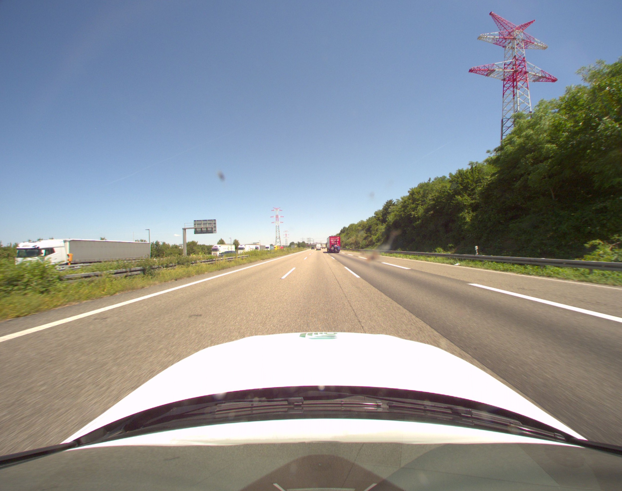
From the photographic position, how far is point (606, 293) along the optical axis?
21.8 feet

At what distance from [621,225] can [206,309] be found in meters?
19.0

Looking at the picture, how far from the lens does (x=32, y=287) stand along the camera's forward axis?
657 cm

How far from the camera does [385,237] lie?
49045mm

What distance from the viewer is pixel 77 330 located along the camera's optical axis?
4411 millimetres

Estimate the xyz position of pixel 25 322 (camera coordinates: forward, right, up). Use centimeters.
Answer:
(504, -629, -168)

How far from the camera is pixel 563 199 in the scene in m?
15.9

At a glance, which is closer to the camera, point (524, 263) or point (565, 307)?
point (565, 307)

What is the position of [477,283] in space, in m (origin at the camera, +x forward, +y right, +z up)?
(8.91, 6.20, -1.47)

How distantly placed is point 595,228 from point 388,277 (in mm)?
11431

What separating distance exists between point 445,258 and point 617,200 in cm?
948

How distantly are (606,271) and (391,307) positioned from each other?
37.9 feet

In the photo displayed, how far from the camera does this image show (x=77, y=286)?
24.4ft

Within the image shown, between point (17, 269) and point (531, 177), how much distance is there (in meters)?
24.5

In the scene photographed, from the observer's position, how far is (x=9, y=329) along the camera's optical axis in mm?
4615

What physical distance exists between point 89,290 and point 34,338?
4152mm

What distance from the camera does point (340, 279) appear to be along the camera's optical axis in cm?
1057

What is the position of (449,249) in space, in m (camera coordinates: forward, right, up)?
(25.06, 14.42, -0.59)

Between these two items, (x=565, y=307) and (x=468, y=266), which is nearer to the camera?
(x=565, y=307)

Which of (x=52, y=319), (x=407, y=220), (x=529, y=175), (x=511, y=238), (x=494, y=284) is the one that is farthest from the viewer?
(x=407, y=220)

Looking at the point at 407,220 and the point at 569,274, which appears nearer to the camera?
the point at 569,274

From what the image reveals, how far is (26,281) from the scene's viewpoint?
6352 millimetres

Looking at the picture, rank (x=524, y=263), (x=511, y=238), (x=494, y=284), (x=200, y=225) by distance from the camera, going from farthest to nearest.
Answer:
(x=200, y=225) → (x=511, y=238) → (x=524, y=263) → (x=494, y=284)
